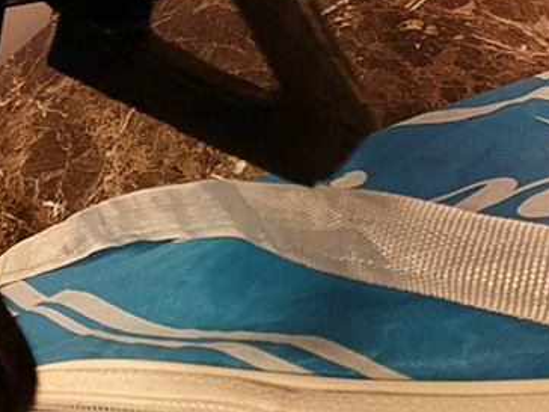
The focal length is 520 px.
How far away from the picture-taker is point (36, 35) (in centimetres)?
60.4

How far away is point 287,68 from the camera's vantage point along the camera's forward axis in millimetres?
72

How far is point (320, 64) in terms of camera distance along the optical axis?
6.9cm

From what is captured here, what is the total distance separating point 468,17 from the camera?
0.934 feet

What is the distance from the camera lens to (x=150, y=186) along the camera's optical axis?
307 mm

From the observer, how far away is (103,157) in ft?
1.15

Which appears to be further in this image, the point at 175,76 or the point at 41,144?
the point at 41,144

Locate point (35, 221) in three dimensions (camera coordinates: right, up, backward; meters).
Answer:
(-0.170, -0.010, -0.342)

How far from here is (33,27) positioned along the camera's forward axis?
2.039 feet

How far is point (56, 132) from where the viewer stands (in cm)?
40.8

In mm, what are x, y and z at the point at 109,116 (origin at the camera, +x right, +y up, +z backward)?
(-127, 69, -382)

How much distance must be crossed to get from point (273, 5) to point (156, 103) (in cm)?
3.2

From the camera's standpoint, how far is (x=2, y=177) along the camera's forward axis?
408mm

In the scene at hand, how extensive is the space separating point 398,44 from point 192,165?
0.468 feet

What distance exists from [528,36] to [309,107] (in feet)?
0.80

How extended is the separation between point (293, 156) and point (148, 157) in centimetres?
26.3

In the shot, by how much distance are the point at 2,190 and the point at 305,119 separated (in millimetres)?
394

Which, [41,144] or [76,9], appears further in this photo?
[41,144]

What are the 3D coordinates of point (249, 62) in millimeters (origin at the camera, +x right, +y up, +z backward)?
(-17, 98, -345)

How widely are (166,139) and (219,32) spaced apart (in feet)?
0.37
